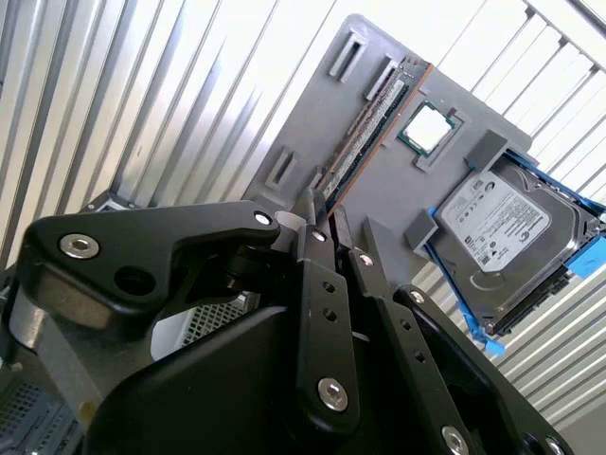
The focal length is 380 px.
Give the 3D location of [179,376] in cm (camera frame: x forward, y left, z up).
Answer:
(6.0, 2.0, -2.4)

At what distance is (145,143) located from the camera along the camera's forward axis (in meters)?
0.351

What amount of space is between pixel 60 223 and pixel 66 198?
367 millimetres

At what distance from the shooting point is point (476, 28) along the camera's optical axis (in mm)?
306

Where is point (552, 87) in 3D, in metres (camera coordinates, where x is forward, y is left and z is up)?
(0.327, -0.221, 0.123)

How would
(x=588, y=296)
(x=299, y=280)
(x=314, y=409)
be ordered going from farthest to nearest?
(x=588, y=296), (x=299, y=280), (x=314, y=409)

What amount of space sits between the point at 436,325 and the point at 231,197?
0.297 m

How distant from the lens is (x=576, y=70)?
0.321 meters

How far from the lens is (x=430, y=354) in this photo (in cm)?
8.5

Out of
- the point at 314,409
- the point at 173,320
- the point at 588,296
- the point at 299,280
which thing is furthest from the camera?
the point at 588,296

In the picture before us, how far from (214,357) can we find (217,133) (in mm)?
307

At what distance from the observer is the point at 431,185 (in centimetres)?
36.5

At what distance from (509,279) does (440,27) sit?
208 millimetres

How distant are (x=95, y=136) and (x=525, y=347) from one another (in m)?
0.547

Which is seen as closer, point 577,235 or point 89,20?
point 577,235

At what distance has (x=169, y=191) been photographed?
1.227 feet

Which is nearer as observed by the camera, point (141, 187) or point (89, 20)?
point (89, 20)

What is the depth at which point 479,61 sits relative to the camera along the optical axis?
12.48 inches

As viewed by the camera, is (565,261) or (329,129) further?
(329,129)

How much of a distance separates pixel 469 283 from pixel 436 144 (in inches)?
4.99

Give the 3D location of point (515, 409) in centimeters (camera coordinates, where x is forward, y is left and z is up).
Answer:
(8.4, -4.8, -4.1)

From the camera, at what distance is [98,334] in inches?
2.49

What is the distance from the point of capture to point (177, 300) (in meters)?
0.092
